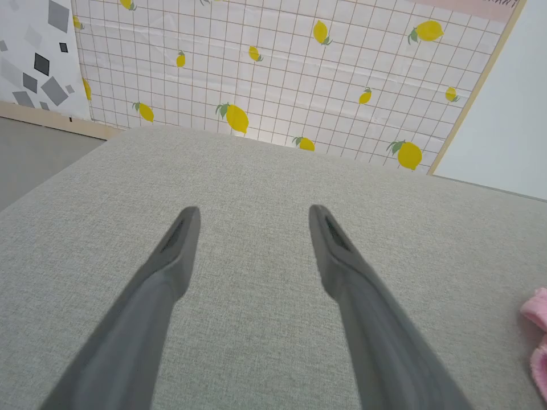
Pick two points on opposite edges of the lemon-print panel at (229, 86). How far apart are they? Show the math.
True size ≈ 122.9 cm
Edge pixels: (89, 86), (476, 86)
Size in pixels = 476 - 89 = 387 px
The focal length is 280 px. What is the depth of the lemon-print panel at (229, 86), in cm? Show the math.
Distance = focal length * true size / size in pixels = 280 * 122.9 / 387 = 88.9 cm
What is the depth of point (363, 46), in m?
0.767
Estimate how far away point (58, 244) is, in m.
0.240
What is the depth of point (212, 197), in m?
0.305
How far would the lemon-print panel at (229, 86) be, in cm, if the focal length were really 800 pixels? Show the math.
Distance = focal length * true size / size in pixels = 800 * 122.9 / 387 = 254.1 cm
